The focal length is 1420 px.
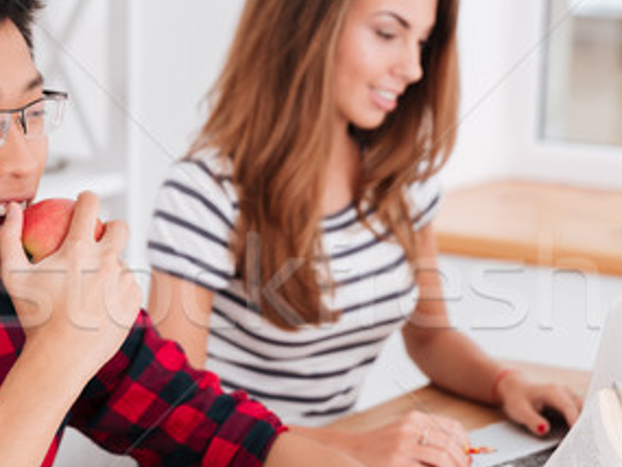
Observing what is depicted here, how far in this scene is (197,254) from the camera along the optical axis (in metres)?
1.79

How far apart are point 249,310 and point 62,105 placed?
0.62 meters

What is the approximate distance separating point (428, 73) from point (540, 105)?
1.22m

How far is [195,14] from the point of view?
2.81m

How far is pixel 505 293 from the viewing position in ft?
9.11

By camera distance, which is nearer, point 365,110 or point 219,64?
point 365,110

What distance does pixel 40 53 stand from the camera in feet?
9.05

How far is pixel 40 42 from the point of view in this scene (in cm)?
275

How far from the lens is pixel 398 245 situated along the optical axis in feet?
6.56

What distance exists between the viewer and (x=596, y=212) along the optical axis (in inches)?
114

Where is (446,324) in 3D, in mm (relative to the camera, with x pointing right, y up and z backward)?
(189, -126, -1981)

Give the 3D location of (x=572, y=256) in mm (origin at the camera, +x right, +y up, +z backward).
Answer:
(486, -43, -2644)

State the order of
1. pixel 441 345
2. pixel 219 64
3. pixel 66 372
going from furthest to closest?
1. pixel 219 64
2. pixel 441 345
3. pixel 66 372

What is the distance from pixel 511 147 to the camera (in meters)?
3.21

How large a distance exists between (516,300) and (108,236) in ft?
5.44

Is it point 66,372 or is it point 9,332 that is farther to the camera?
point 9,332

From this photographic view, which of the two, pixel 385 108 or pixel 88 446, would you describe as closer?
pixel 88 446

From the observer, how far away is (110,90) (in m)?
2.69

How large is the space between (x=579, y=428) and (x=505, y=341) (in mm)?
1678

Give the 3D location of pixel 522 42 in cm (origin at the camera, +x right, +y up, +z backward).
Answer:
(46, 42, -314)

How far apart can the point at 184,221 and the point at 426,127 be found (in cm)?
41

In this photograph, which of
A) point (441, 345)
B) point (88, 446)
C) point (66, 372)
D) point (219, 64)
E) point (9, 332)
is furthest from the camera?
point (219, 64)

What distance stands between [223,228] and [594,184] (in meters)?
1.48
